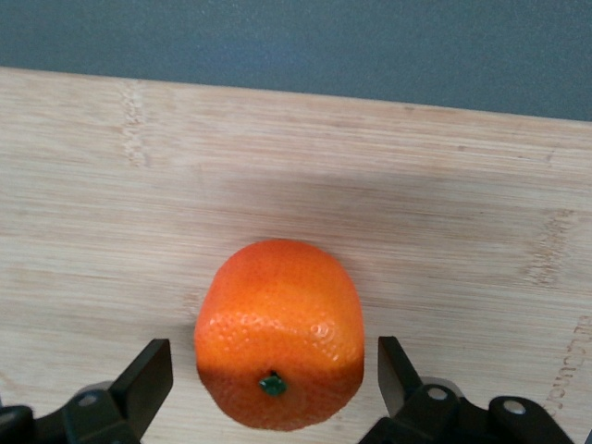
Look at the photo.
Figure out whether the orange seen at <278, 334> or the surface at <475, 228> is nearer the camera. The orange seen at <278, 334> is nearer.
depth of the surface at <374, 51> That's 14.6 cm.
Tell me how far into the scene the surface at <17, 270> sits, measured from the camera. It's roughly 17.5 cm from the lens.
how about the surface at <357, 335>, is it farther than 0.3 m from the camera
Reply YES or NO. NO.
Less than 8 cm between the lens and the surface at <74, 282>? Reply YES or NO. NO.
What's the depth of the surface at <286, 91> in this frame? About 15.3 cm.
